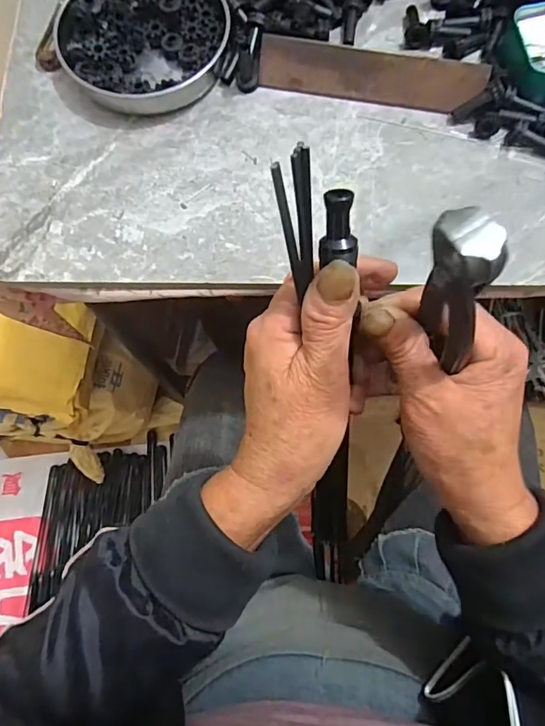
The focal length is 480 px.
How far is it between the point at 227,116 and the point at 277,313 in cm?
24.9

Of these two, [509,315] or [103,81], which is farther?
[509,315]

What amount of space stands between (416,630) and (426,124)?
404 millimetres

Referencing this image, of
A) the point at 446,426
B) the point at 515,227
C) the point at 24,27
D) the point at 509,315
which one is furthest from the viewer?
the point at 509,315

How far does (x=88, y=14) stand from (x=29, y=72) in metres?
0.071

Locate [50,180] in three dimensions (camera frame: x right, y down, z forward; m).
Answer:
(-0.180, -0.148, 0.392)

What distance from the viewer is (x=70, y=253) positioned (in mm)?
370

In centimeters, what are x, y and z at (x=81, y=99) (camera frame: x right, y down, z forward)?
(-16.4, -22.6, 41.7)

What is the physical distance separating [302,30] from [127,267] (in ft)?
0.822

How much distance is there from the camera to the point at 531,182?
0.384 meters

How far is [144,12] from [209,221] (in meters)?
0.206

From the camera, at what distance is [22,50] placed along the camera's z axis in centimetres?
43.0

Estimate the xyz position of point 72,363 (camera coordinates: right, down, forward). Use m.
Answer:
(-0.336, 0.002, 0.810)

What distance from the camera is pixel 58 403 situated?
2.680ft

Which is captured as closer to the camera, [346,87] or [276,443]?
[276,443]

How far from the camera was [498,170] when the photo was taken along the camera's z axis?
38.9cm

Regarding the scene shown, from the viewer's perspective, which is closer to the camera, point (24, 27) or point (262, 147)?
point (262, 147)

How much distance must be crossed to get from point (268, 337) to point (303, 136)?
0.237 metres

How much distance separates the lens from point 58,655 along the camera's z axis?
23.7 cm

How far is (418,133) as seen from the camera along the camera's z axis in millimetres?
401

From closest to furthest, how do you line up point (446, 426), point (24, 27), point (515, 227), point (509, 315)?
point (446, 426) < point (515, 227) < point (24, 27) < point (509, 315)

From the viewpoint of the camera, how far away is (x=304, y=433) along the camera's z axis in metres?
0.228

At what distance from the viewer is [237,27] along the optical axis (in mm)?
407
